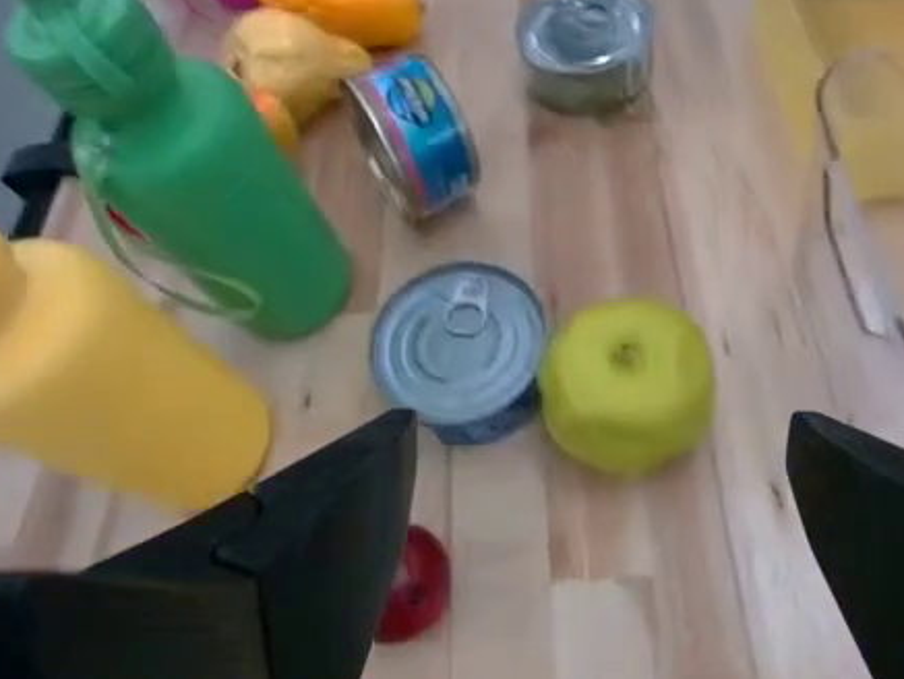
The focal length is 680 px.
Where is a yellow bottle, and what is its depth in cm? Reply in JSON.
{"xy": [46, 363], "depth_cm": 21.9}
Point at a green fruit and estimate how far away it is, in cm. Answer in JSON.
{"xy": [625, 371], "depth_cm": 26.6}
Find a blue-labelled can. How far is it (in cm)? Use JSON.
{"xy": [460, 326], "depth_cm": 32.6}
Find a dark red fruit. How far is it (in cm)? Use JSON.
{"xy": [423, 584], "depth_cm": 26.3}
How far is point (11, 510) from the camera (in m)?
0.34
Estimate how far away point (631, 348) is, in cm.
27.1
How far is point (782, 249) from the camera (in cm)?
35.7
